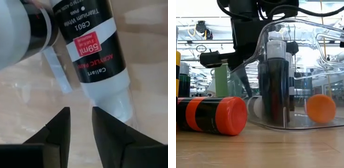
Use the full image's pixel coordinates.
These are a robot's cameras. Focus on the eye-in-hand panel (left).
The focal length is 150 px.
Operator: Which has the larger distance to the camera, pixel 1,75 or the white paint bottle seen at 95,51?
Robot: Pixel 1,75
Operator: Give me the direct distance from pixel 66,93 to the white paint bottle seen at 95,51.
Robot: 5.9 centimetres
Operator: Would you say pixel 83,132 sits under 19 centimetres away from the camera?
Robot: Yes
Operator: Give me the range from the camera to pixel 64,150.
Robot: 7.1 centimetres
